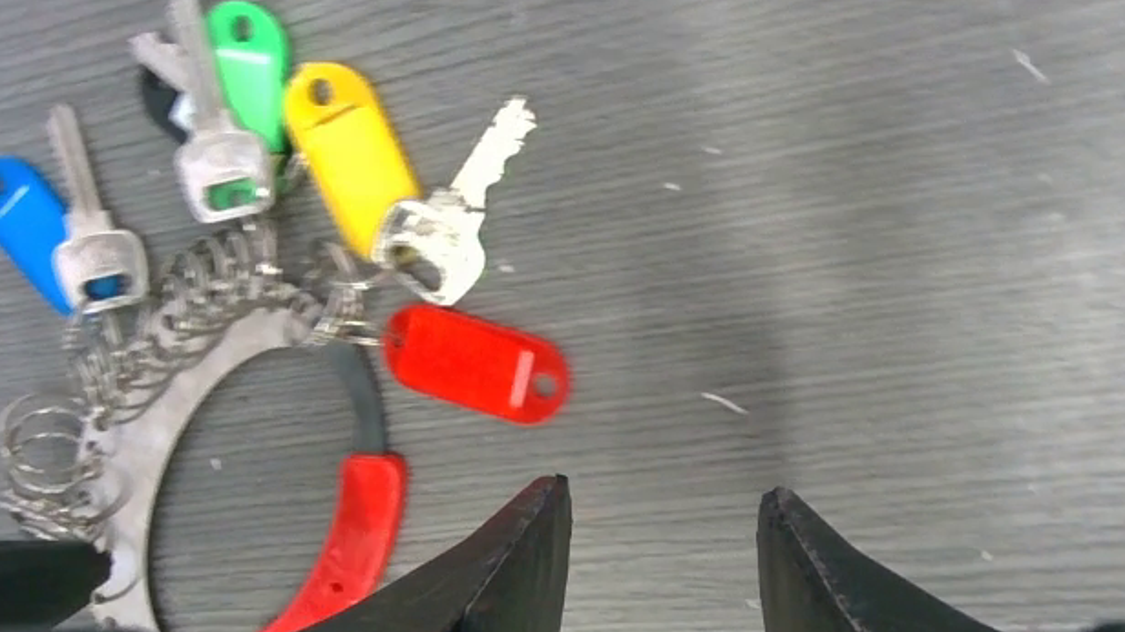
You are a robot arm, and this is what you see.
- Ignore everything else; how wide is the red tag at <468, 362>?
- Approx. 21 mm.
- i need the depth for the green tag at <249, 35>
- Approx. 187 mm.
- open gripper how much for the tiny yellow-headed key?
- Approx. 22 mm.
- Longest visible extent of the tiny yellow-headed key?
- Approx. 39 mm.
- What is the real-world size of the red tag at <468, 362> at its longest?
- Approx. 49 mm.
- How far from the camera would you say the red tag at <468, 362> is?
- Approx. 193 mm.
